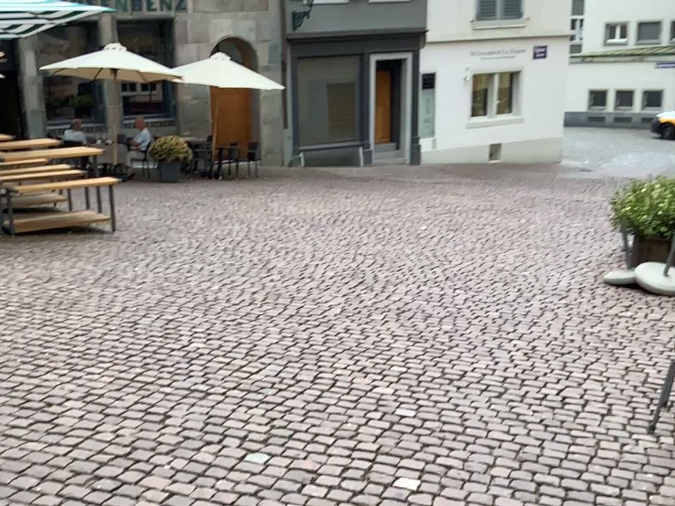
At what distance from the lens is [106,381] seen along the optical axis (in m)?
4.81

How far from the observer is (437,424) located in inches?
176

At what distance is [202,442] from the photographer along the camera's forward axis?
407 centimetres

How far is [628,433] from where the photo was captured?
4.48m
